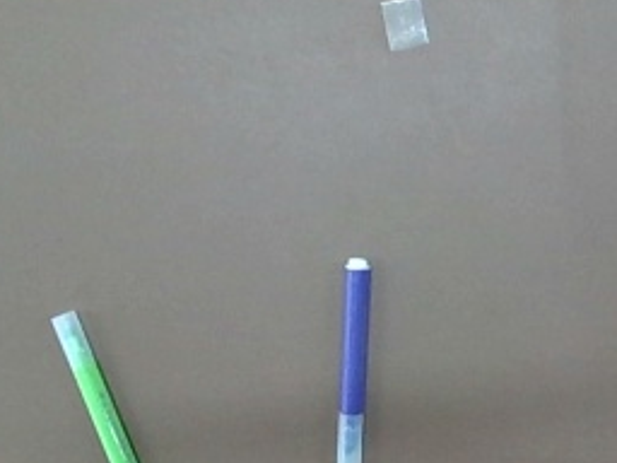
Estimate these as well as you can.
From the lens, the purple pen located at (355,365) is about 57.6 centimeters away.
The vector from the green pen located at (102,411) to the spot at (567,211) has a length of 31.0 centimeters.
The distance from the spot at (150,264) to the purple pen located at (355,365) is 14.1 centimeters.
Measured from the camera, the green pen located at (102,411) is 58.3 centimeters away.
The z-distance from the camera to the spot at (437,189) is 56.6 centimeters.
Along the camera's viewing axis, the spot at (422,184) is 56.6 centimeters out.
